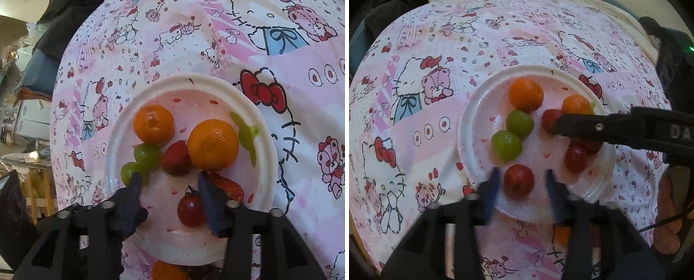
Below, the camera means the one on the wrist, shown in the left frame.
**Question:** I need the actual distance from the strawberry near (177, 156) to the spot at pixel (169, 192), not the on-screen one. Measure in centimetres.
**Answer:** about 5.2 cm

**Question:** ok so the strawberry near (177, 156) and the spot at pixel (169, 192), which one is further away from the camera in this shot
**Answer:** the spot at pixel (169, 192)

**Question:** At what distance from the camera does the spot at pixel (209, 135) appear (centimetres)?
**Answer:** about 11.4 cm

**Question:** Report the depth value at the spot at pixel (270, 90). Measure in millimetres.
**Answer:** about 102 mm

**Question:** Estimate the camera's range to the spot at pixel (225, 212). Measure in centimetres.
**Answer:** about 6.9 cm

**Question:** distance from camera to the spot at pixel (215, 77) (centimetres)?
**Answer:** about 13.3 cm

